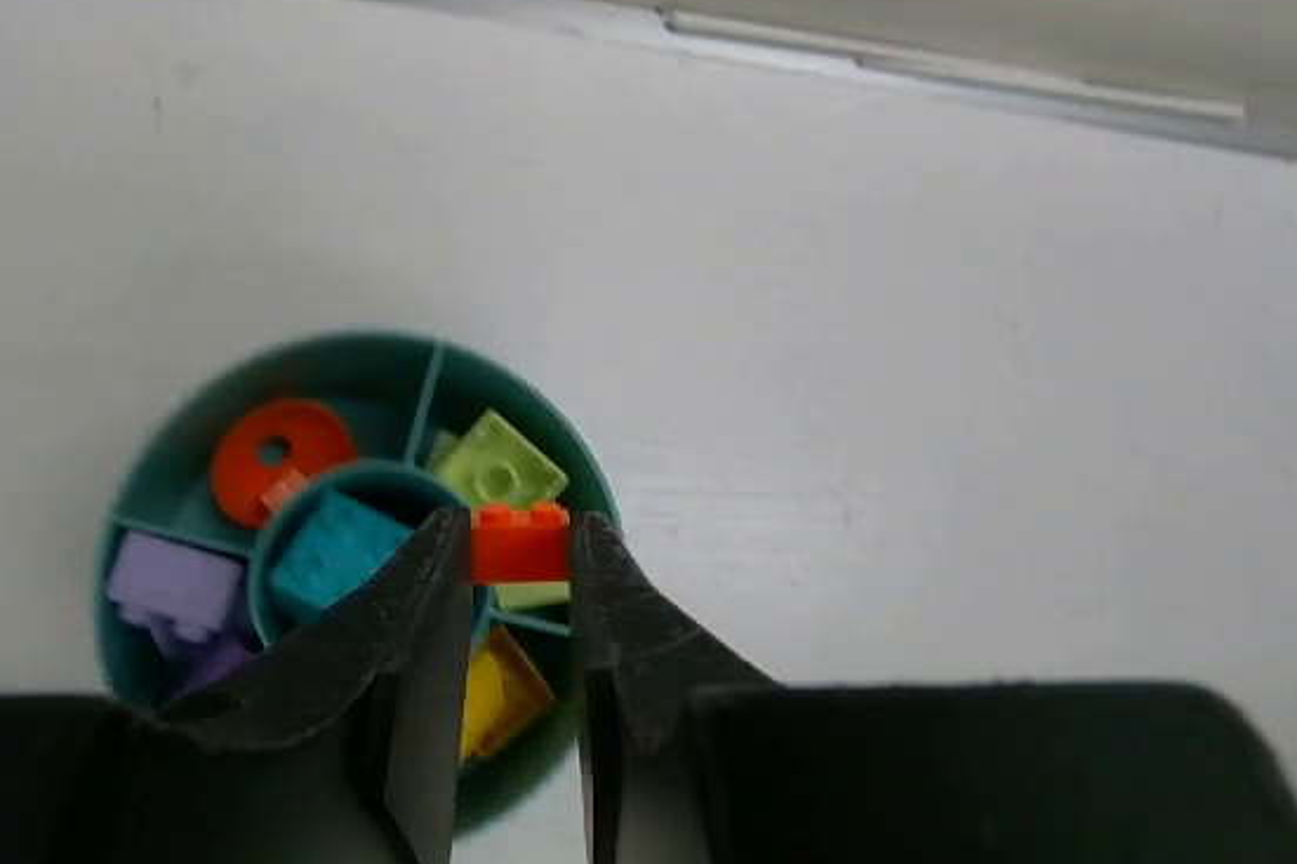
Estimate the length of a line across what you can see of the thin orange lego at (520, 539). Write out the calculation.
Real span ≈ 1.1 cm
Edges: (520, 509), (520, 580)
Apparent span = 580 − 509 = 71 px
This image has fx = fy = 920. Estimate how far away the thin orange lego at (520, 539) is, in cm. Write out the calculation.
Depth = focal length × real span / apparent span = 920 × 1.1 / 71 = 14.3 cm
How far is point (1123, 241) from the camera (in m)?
0.455
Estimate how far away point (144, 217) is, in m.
0.358
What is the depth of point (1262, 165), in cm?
48.3
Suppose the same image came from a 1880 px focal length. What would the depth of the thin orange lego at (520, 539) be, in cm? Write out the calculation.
Depth = focal length × real span / apparent span = 1880 × 1.1 / 71 = 29.1 cm
